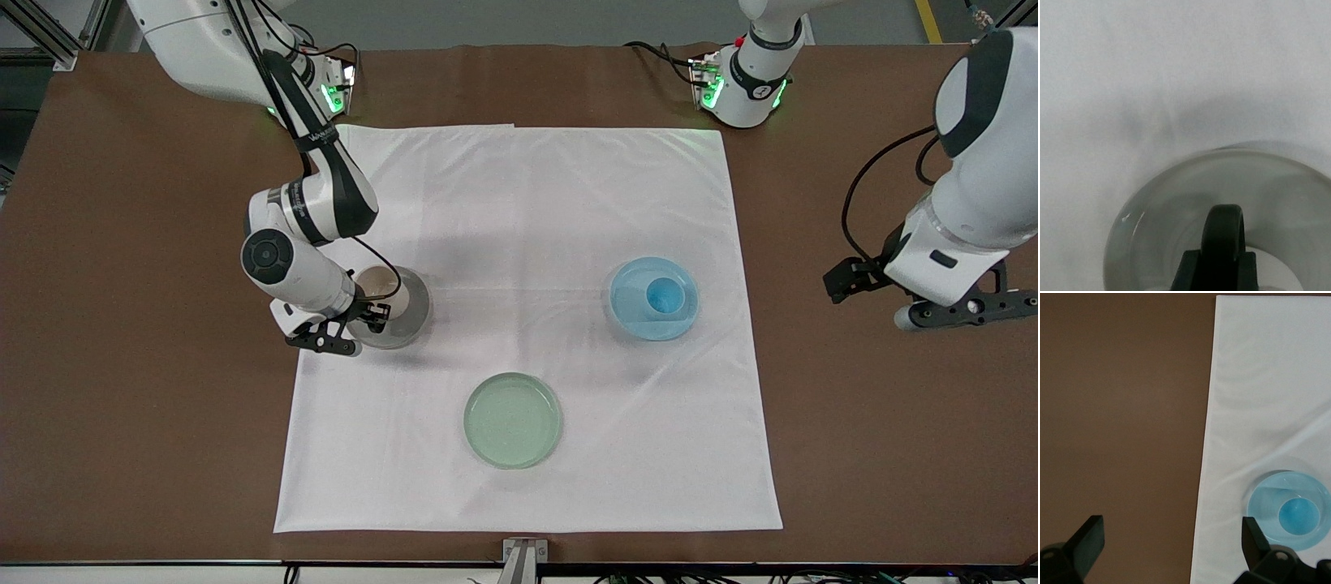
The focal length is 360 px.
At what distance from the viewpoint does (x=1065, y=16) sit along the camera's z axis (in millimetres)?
238

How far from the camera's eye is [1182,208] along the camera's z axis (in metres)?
0.227

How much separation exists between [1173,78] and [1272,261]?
0.431ft

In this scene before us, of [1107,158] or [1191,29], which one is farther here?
[1107,158]

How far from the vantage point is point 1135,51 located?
0.231 meters

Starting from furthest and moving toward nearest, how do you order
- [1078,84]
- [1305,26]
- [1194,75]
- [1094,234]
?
[1094,234] > [1078,84] > [1194,75] > [1305,26]

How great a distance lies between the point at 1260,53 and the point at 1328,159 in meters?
0.079

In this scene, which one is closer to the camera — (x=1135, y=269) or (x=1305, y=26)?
(x=1305, y=26)

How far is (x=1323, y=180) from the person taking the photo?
0.205 meters

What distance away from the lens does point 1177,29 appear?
0.728ft

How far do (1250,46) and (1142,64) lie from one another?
0.069m

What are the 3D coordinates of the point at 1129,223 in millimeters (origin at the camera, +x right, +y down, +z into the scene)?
(-35, 50, 238)

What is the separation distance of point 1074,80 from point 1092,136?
0.038 metres

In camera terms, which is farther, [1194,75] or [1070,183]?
[1070,183]

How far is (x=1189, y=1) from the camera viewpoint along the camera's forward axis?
21.7 centimetres

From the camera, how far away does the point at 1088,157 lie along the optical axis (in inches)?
10.02

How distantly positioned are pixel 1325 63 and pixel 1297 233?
10.5 cm

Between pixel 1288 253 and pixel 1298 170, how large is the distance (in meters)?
0.054

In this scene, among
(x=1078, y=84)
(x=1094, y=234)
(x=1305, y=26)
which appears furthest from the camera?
(x=1094, y=234)

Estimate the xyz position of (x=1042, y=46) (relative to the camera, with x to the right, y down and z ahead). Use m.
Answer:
(-0.091, -0.064, 0.246)

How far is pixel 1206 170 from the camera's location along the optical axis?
220 mm

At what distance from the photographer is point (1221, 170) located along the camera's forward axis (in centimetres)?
21.7

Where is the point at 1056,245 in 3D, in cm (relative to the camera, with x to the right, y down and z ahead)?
(-9.2, 7.2, 27.5)
